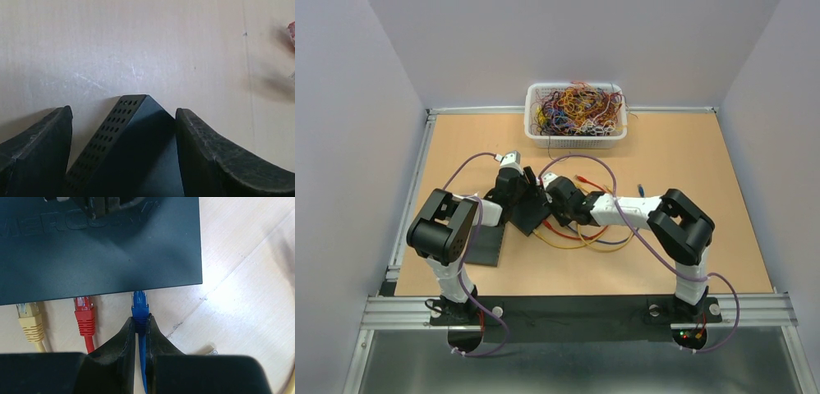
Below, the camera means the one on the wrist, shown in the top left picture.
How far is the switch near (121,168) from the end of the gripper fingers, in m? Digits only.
0.024
